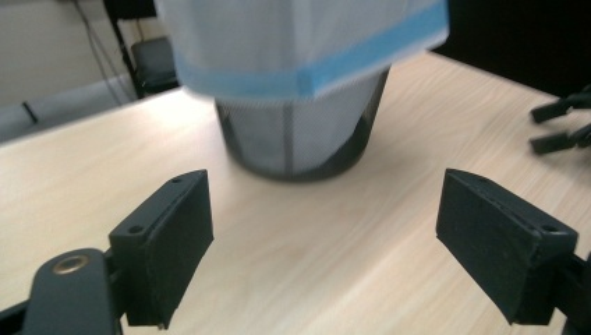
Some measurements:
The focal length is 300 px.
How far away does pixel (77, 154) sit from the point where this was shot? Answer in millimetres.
367
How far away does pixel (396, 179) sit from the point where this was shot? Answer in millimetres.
344
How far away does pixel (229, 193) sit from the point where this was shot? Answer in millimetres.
324
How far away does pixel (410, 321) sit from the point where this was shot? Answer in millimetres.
229
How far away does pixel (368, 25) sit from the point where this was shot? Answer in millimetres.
228
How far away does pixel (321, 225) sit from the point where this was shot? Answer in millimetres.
295
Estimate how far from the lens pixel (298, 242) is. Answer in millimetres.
281
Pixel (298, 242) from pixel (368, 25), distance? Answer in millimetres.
192
